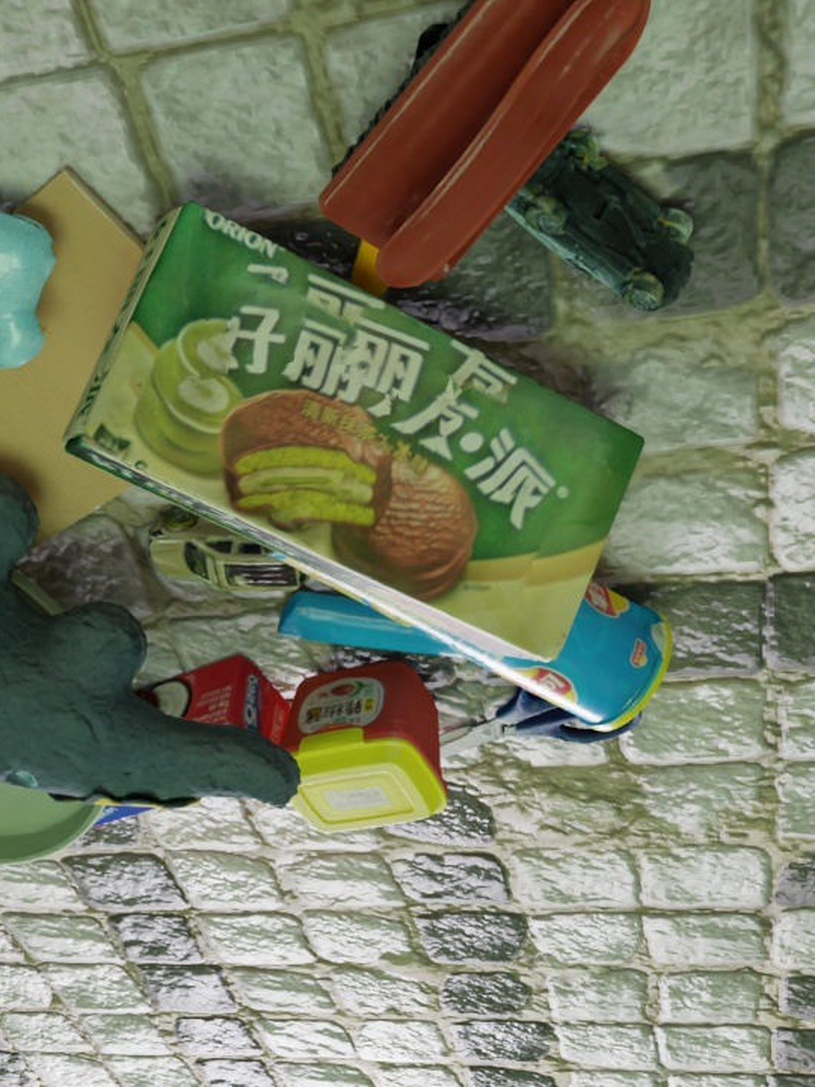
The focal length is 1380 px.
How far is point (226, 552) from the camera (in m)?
0.73
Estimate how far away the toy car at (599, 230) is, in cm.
56.9
